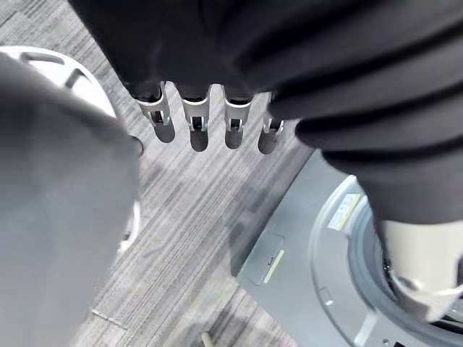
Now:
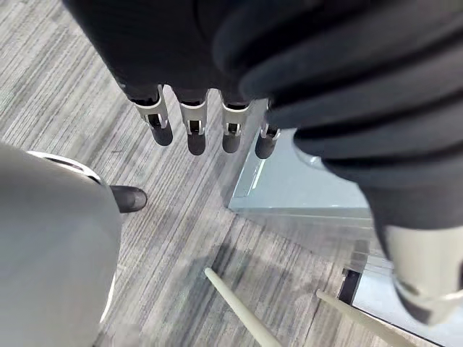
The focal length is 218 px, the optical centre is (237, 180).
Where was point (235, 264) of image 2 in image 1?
[230, 331]
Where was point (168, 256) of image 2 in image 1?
[171, 319]
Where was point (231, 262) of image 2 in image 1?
[228, 328]
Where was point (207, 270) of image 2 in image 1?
[204, 334]
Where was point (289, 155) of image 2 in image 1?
[308, 273]
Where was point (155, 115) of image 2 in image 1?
on the gripper
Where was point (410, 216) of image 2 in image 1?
on the gripper
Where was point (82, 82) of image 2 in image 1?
hidden
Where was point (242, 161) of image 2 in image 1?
[256, 232]
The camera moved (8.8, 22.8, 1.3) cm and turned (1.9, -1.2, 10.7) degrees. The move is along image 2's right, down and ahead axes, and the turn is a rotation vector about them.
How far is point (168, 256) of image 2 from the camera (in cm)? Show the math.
In image 1: (171, 319)
Lens distortion: small
With the camera's turn undone = (171, 319) rotated by (-1.9, 1.2, -10.7) degrees = (203, 338)
Parallax in y = 338 - 256 = 82 px
Pixels from centre = 338 - 180 = 158 px
Depth = (focal length * move down - pixels from centre * move ahead) / parallax = (218 * 22.8 - 158 * 1.3) / 82 = (4970.4 - 205.4) / 82 = 4765 / 82 = 58.1 cm
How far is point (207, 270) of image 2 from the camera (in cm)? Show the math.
In image 1: (204, 334)
Lens distortion: small
With the camera's turn undone = (204, 334) rotated by (-1.9, 1.2, -10.7) degrees = (238, 348)
Parallax in y = 348 - 270 = 78 px
Pixels from centre = 348 - 180 = 168 px
Depth = (focal length * move down - pixels from centre * move ahead) / parallax = (218 * 22.8 - 168 * 1.3) / 78 = (4970.4 - 218.4) / 78 = 4752 / 78 = 60.9 cm
